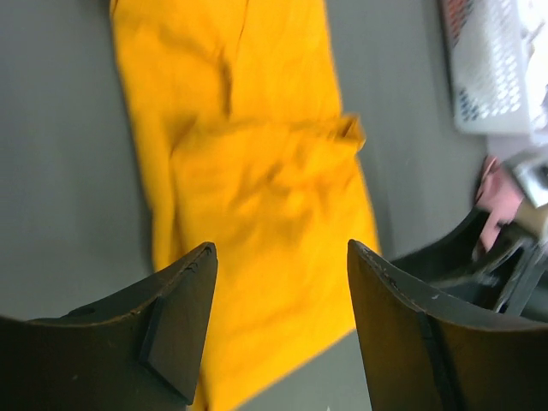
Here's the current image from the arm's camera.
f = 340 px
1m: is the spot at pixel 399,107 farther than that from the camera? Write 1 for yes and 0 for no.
0
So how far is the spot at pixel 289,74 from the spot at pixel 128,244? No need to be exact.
Approximately 0.16m
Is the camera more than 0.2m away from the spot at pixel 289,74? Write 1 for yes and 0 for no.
1
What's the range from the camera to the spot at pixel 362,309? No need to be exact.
Approximately 0.12m
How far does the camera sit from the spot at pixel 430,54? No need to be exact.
Approximately 0.48m
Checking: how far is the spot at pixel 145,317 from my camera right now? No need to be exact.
Approximately 0.07m
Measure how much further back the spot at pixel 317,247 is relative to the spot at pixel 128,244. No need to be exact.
Approximately 0.05m
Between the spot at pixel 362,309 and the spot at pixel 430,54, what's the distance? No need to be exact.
Approximately 0.49m
